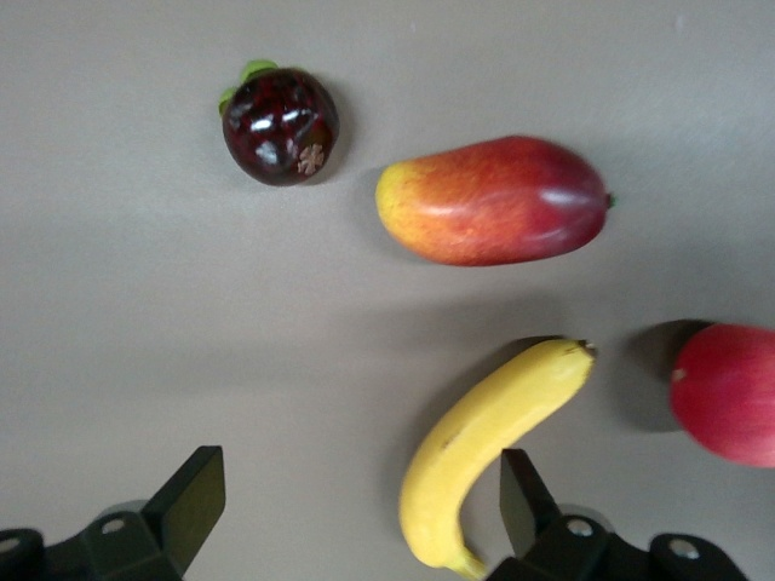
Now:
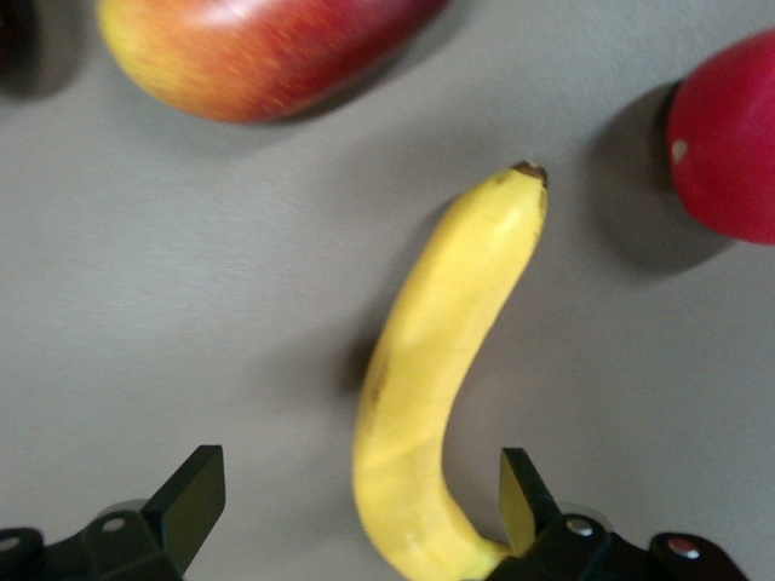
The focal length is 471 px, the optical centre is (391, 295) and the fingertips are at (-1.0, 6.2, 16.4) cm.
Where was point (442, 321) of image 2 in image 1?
[501, 418]
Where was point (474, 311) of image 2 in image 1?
[521, 419]
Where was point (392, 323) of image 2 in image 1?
[468, 405]
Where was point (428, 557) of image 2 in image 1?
[431, 545]
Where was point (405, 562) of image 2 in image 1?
[416, 542]
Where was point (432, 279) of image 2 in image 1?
[505, 393]
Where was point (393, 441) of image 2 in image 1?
[443, 474]
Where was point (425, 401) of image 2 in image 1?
[471, 459]
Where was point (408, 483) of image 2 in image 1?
[440, 500]
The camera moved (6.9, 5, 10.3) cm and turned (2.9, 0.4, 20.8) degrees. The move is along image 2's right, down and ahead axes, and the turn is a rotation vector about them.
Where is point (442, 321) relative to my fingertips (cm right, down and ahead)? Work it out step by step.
Match in image 1: (501, 418)
Lens distortion: small
With the camera's turn undone = (501, 418) rotated by (-2.9, -0.4, -20.8) degrees = (540, 396)
Disparity in x = 540 − 442 = 98 px
Pixels from centre = 540 − 391 = 149 px
Depth = (focal length × move right − pixels from centre × move ahead) / disparity = (471 × 6.9 − 149 × 10.3) / 98 = (3249.9 − 1534.7) / 98 = 1715.2 / 98 = 17.5 cm
Right of the camera = (x − centre x) × depth / focal length = (442 − 391) × 17.5 / 471 = 1.9 cm
Down from the camera = (y − centre y) × depth / focal length = (321 − 295) × 17.5 / 471 = 1.0 cm
From the fingertips = (right, down, depth) − fingertips = (1.9, 1.0, 17.5) − (-1.0, 6.2, 16.4) = (2.9, -5.2, 1.1) cm
Is that point where the fingertips would close? no
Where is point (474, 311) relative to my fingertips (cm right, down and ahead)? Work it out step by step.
Match in image 1: (521, 419)
Lens distortion: small
With the camera's turn undone = (521, 419) rotated by (-2.9, -0.4, -20.8) degrees = (559, 389)
Disparity in x = 559 − 474 = 85 px
Pixels from centre = 559 − 391 = 168 px
Depth = (focal length × move right − pixels from centre × move ahead) / disparity = (471 × 6.9 − 168 × 10.3) / 85 = (3249.9 − 1730.4) / 85 = 1519.5 / 85 = 17.9 cm
Right of the camera = (x − centre x) × depth / focal length = (474 − 391) × 17.9 / 471 = 3.2 cm
Down from the camera = (y − centre y) × depth / focal length = (311 − 295) × 17.9 / 471 = 0.6 cm
From the fingertips = (right, down, depth) − fingertips = (3.2, 0.6, 17.9) − (-1.0, 6.2, 16.4) = (4.2, -5.6, 1.5) cm
Is that point where the fingertips would close? no
